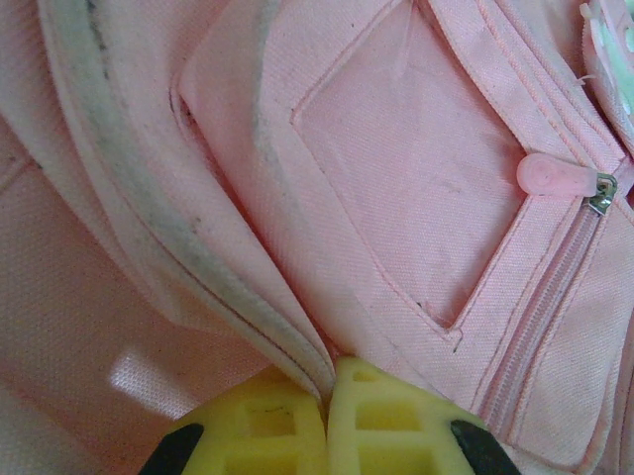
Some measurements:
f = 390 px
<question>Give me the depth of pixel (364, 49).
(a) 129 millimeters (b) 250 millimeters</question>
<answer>a</answer>
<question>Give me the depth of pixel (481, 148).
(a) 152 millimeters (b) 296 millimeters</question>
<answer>a</answer>
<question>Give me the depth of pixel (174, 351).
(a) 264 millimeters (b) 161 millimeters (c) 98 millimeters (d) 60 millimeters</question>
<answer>c</answer>
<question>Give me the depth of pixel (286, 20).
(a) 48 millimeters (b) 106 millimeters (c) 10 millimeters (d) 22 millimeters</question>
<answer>b</answer>
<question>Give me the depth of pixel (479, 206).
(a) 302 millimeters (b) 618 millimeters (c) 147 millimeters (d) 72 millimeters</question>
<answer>c</answer>
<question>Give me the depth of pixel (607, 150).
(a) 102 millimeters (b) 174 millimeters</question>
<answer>b</answer>
